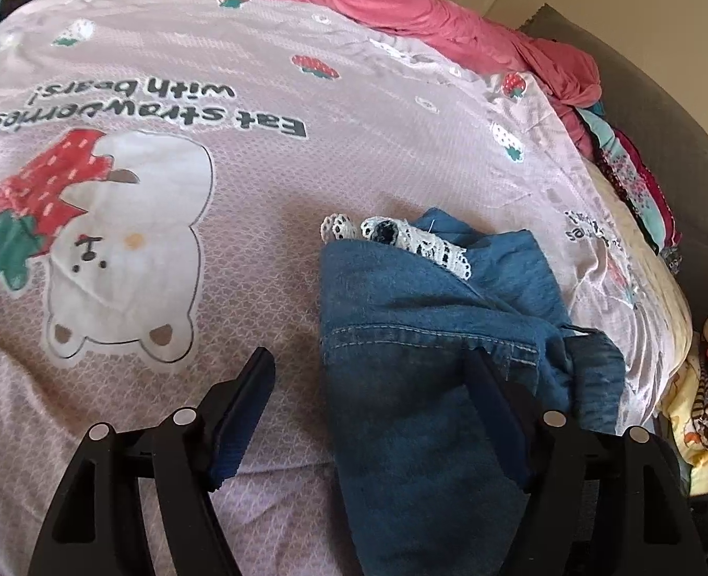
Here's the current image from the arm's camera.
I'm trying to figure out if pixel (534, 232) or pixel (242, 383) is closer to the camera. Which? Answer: pixel (242, 383)
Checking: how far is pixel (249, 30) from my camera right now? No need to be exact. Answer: 283 millimeters
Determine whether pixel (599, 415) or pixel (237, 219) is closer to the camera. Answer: pixel (599, 415)
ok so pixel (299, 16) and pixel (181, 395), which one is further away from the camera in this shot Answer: pixel (299, 16)
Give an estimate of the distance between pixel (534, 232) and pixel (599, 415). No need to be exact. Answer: 238 millimeters
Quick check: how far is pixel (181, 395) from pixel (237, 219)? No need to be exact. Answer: 91 millimeters
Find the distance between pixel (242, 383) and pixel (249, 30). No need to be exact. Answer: 404 millimeters
